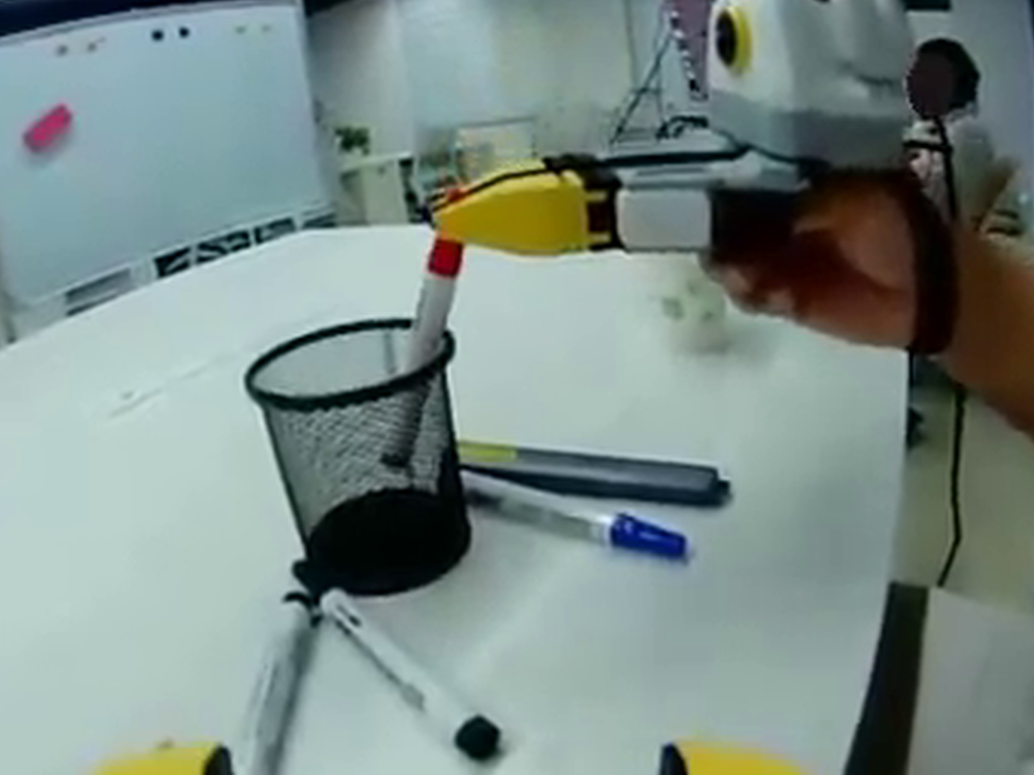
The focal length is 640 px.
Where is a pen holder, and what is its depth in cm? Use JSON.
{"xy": [357, 423], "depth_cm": 23.3}
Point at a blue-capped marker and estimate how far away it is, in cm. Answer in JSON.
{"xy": [527, 506], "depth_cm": 30.6}
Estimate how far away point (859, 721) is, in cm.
17.2
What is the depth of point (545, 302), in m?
0.617
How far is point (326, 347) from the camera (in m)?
0.298
